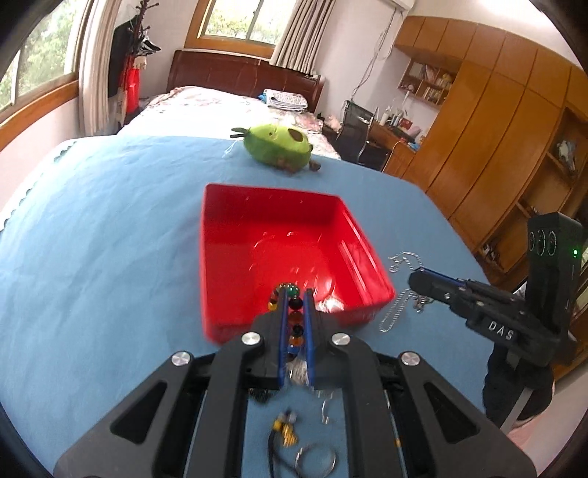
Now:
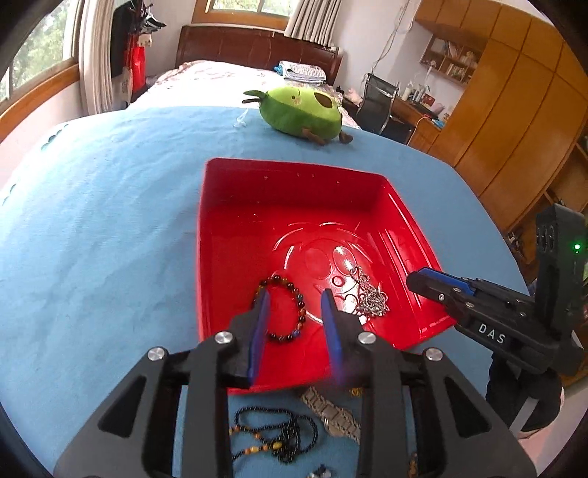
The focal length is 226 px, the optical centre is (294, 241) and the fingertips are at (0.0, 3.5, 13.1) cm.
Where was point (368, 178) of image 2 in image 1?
[327, 199]
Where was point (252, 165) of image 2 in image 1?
[238, 189]
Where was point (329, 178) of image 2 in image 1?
[294, 199]
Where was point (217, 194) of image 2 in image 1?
[211, 211]
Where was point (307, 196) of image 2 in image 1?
[279, 213]
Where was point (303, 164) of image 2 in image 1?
[274, 188]
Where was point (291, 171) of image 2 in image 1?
[267, 193]
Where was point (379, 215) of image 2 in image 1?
[335, 229]
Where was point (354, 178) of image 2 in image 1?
[316, 199]
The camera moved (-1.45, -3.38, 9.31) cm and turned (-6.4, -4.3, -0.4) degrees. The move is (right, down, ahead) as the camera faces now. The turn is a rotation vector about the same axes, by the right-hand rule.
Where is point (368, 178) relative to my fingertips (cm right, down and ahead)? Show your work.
In image 1: (327, 199)
Lens distortion: too large to triangulate
Depth by eye ~ 30.0 cm
Right of the camera ~ 10.5 cm
Down from the camera ~ -8.9 cm
Offset = (right, down, depth) - fingertips = (10.5, -8.9, 30.0) - (0.0, 3.5, 13.1) = (10.5, -12.4, 16.9) cm
Between the fingers? no
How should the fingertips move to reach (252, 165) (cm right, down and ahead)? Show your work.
In image 1: (238, 189)
Lens distortion: small
With the camera's turn undone = (238, 189) rotated by (6.4, 4.3, 0.4) degrees = (255, 162)
Disparity in x = 255 - 252 = 3 px, too small to triangulate
Depth by eye ~ 24.9 cm
Right of the camera ~ -4.9 cm
Down from the camera ~ -8.9 cm
Offset = (right, down, depth) - fingertips = (-4.9, -8.9, 24.9) - (0.0, 3.5, 13.1) = (-4.9, -12.4, 11.8) cm
Between the fingers? no
